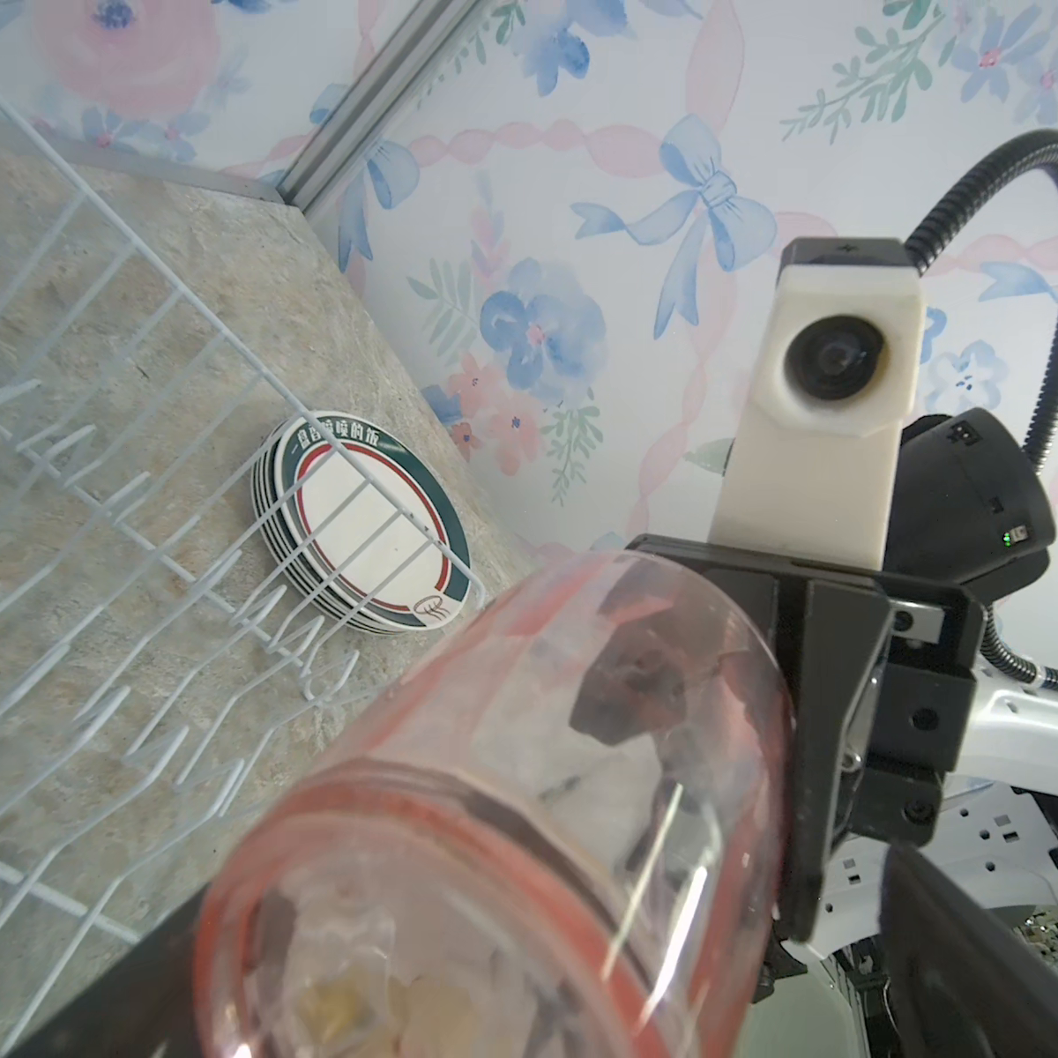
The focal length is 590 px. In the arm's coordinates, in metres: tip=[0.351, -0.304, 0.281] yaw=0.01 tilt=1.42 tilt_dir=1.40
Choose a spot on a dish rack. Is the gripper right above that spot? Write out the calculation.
Dish rack: pixel (8, 513)
Where the gripper would land: below the image
Error right in the image ≈ -0.115 m
Error up in the image ≈ 0.194 m
Image right, in the arm's axes = (cos(yaw), sin(yaw)) = (cos(0.01), sin(0.01)) = (1.000, 0.010)
Image up, in the arm's axes = (-sin(yaw), cos(yaw)) = (-0.010, 1.000)
Move = error right × image right + error up × image up = -0.115 × (1.000, 0.010) + 0.194 × (-0.010, 1.000) = (-0.117, 0.193) m
Target = tip + move = (0.351, -0.304) + (-0.117, 0.193) = (0.234, -0.111) m
Length of the move = √((-0.117)² + 0.193²) = 0.226 m
Lined up (within 0.02 m)? 0.226 ≥ 0.02, so no
